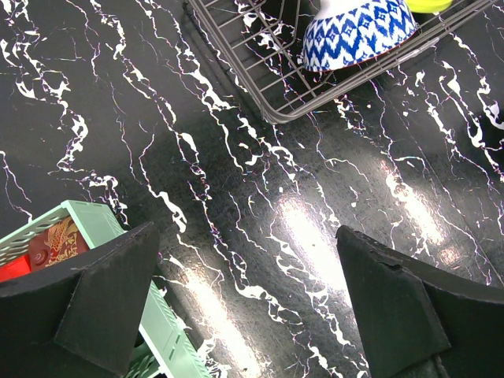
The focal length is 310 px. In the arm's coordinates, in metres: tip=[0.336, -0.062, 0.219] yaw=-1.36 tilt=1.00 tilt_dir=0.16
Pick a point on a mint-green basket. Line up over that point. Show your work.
Mint-green basket: pixel (87, 216)
Going straight down, the gripper lands at: (236, 232)
Gap right in the image ≈ -0.138 m
Gap up in the image ≈ 0.011 m
Image right, in the arm's axes = (cos(yaw), sin(yaw)) = (cos(-1.36), sin(-1.36)) = (0.209, -0.978)
Image up, in the arm's axes = (-sin(yaw), cos(yaw)) = (0.978, 0.209)
Move = gap right * image right + gap up * image up = -0.138 * (0.209, -0.978) + 0.011 * (0.978, 0.209) = (-0.018, 0.137) m
Goal = tip + move = (0.336, -0.062) + (-0.018, 0.137) = (0.318, 0.075) m
Length of the move = sqrt((-0.018)^2 + 0.137^2) = 0.138 m
Lined up before moving (within 0.02 m)? 0.138 >= 0.02, so no
